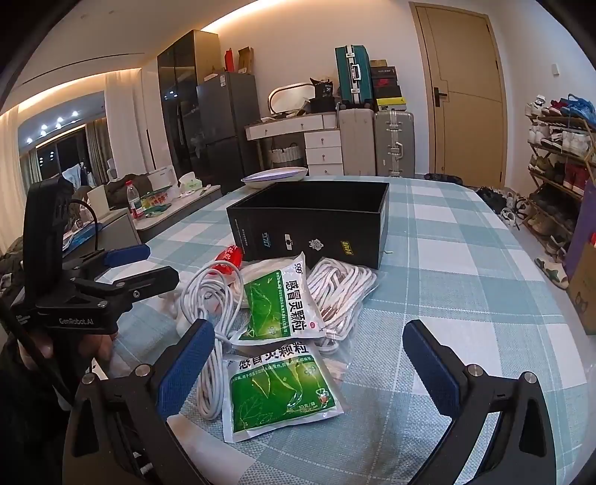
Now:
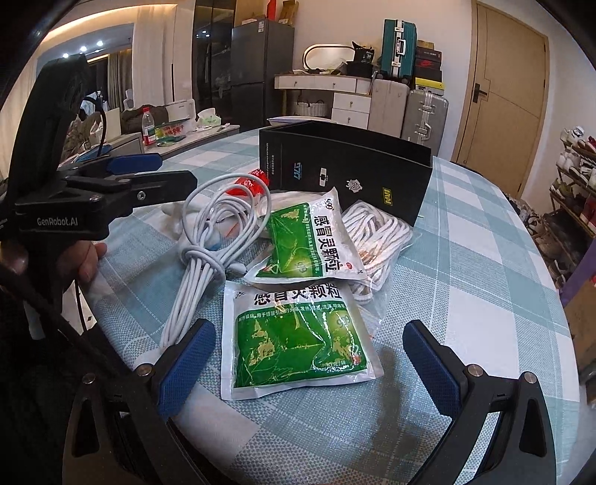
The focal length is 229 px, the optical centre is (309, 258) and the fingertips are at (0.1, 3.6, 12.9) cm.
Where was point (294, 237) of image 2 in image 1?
[269, 303]
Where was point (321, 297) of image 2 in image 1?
[289, 355]
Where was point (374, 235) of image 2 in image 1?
[338, 289]
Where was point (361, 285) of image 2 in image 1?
[326, 339]
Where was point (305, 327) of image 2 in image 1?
[278, 380]
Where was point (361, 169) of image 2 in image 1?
[319, 229]
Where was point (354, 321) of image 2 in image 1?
[321, 369]
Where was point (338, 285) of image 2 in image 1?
[304, 342]
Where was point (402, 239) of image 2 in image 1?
[364, 286]
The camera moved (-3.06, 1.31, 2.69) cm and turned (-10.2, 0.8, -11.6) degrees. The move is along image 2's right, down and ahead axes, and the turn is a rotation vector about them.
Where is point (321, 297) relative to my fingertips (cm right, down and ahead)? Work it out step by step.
In image 1: (289, 355)
Lens distortion: small
Without the rotation = (289, 355) rotated by (10.2, -0.8, 11.6) degrees = (273, 304)
Shift in x = 273 - 321 = -48 px
Pixels from centre = 273 - 309 = -36 px
Depth = (focal length * move right - pixels from centre * move ahead) / shift = (229 * (-3.06) - (-36) * 2.69) / (-48) = (-700.74 - (-96.84)) / (-48) = -603.9 / (-48) = 12.6 cm
Right of the camera = (x - centre x) * depth / focal length = (321 - 309) * 12.6 / 229 = 0.7 cm
Down from the camera = (y - centre y) * depth / focal length = (297 - 258) * 12.6 / 229 = 2.1 cm
From the fingertips = (right, down, depth) - fingertips = (0.7, 2.1, 12.6) - (0.1, 3.6, 12.9) = (0.6, -1.5, -0.3) cm
Would closing now pinch that exact spot? maybe
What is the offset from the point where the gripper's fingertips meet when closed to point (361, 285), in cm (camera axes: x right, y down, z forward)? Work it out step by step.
In image 1: (326, 339)
Lens distortion: small
Without the rotation = (326, 339) rotated by (10.2, -0.8, 11.6) degrees = (310, 297)
Shift in x = 310 - 361 = -51 px
Pixels from centre = 310 - 309 = 1 px
Depth = (focal length * move right - pixels from centre * move ahead) / shift = (229 * (-3.06) - 1 * 2.69) / (-51) = (-700.74 - 2.69) / (-51) = -703.43 / (-51) = 13.8 cm
Right of the camera = (x - centre x) * depth / focal length = (361 - 309) * 13.8 / 229 = 3.1 cm
Down from the camera = (y - centre y) * depth / focal length = (285 - 258) * 13.8 / 229 = 1.6 cm
From the fingertips = (right, down, depth) - fingertips = (3.1, 1.6, 13.8) - (0.1, 3.6, 12.9) = (3.0, -2.0, 0.9) cm
Would closing now pinch that exact spot? maybe
